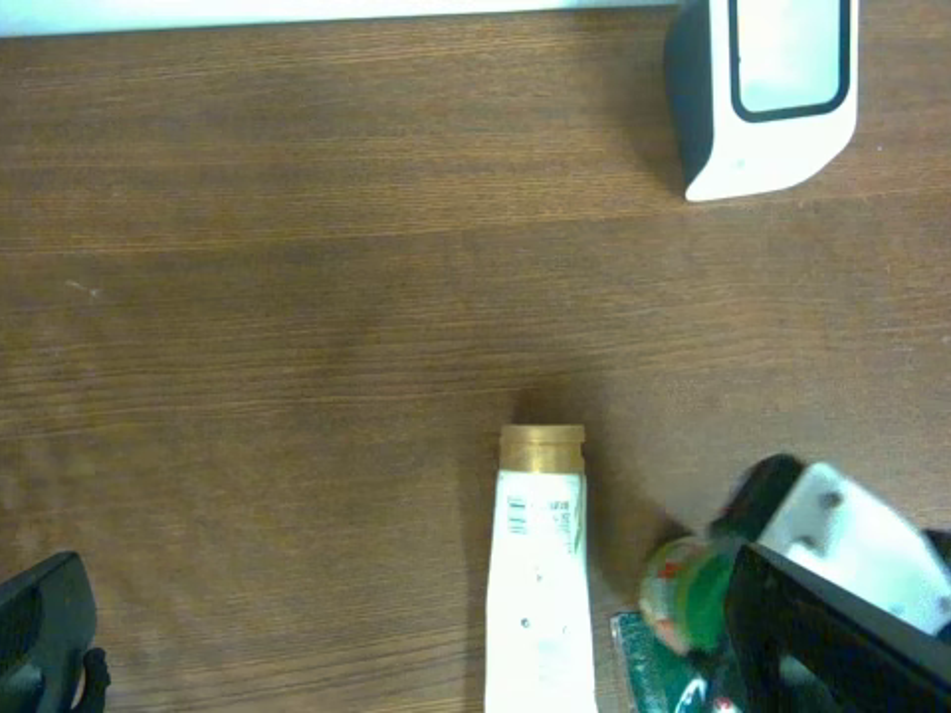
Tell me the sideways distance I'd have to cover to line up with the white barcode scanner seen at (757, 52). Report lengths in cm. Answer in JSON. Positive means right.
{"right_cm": 19.2}

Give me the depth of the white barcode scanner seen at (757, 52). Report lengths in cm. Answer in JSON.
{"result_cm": 35.7}

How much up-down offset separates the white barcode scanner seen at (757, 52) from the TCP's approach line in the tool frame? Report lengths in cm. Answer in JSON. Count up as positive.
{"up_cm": 6.9}

